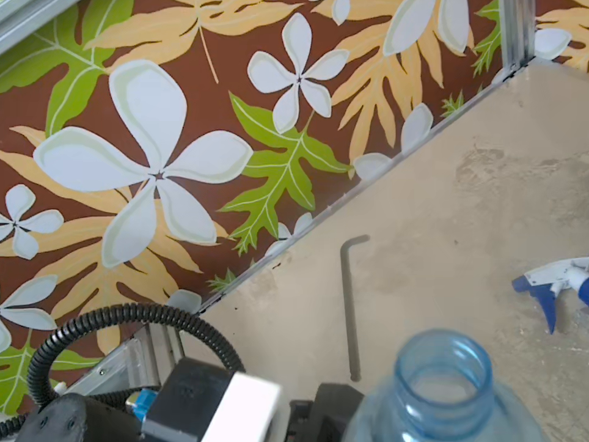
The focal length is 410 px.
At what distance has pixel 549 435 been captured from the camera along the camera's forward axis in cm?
35.2

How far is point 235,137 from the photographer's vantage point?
0.596 m

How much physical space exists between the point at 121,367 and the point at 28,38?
436 mm

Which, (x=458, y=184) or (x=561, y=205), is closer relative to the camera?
(x=561, y=205)

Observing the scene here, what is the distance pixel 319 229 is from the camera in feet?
2.130

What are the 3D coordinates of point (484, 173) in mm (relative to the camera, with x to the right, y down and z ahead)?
(270, -60, 574)

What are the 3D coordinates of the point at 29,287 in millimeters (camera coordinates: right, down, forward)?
(-359, 87, 574)

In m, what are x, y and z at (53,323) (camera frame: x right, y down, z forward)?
(-0.352, 0.143, 0.614)

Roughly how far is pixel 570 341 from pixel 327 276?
30.1 centimetres

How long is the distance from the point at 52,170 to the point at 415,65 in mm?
535

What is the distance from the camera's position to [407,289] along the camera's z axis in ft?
1.684

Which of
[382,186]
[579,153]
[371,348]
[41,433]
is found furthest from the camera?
[382,186]

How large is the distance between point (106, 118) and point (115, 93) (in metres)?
0.031

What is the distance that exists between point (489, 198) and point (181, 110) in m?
0.420

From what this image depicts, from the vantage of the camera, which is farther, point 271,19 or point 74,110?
point 271,19

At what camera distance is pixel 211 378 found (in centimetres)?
15.5

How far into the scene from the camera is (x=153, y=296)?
0.665 metres

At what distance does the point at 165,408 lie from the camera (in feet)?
0.484

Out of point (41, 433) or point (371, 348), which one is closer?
point (41, 433)

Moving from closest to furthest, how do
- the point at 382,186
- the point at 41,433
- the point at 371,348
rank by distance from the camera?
the point at 41,433, the point at 371,348, the point at 382,186

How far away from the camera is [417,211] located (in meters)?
0.585

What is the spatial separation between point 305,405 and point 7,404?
2.113ft

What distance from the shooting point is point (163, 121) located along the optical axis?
545 mm
